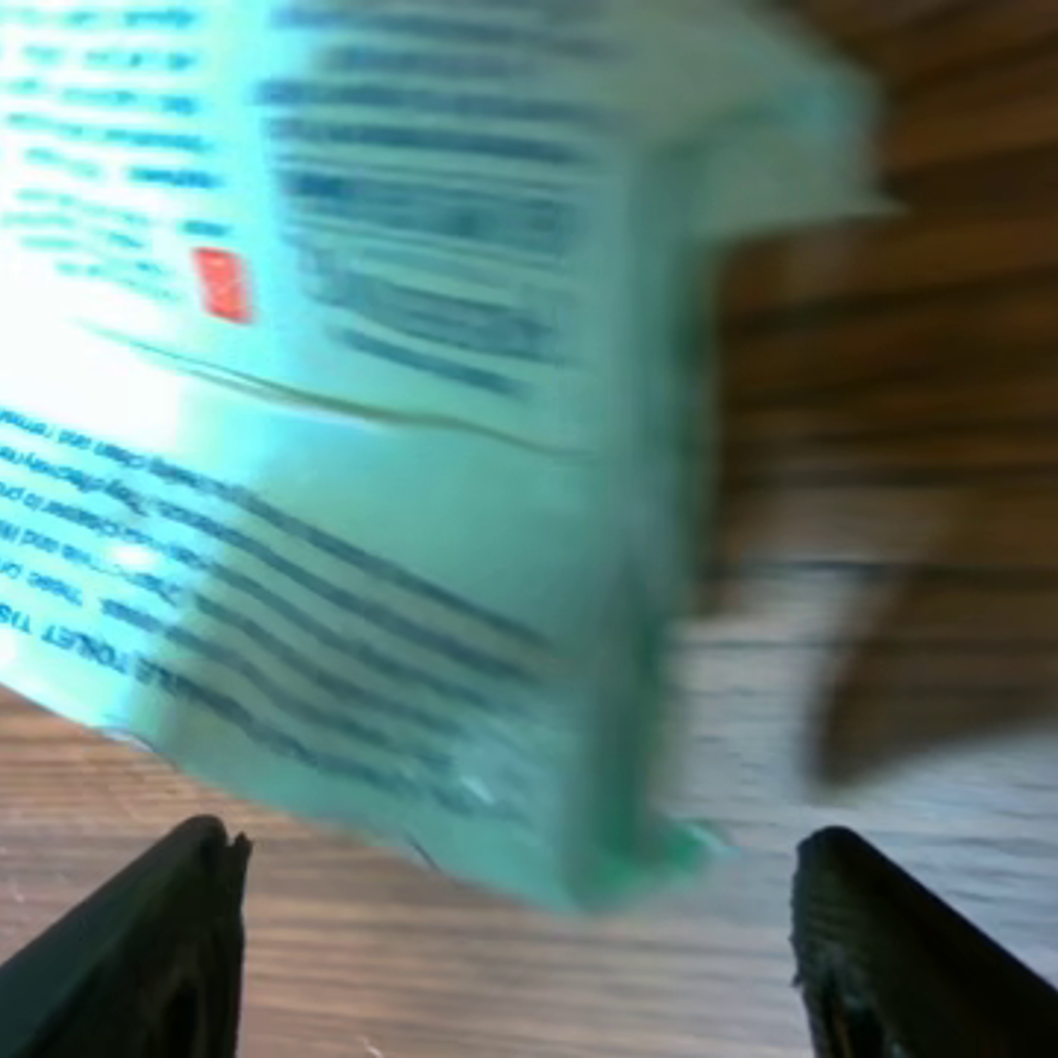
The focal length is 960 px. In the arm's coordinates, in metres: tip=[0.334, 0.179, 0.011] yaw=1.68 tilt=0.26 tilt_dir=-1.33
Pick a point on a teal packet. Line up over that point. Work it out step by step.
Teal packet: pixel (280, 436)
Where the gripper would land: (588, 747)
Error right in the image ≈ -0.028 m
Error up in the image ≈ 0.041 m
Image right, in the arm's axes = (cos(yaw), sin(yaw)) = (cos(1.68), sin(1.68)) = (-0.109, 0.994)
Image up, in the arm's axes = (-sin(yaw), cos(yaw)) = (-0.994, -0.109)
Move = error right · image right + error up · image up = -0.028 · (-0.109, 0.994) + 0.041 · (-0.994, -0.109) = (-0.038, -0.032) m
Target = tip + move = (0.334, 0.179) + (-0.038, -0.032) = (0.296, 0.147) m
Distance to move = √((-0.038)² + (-0.032)²) = 0.050 m
Lined up before the move (within 0.02 m)? 0.050 ≥ 0.02, so no
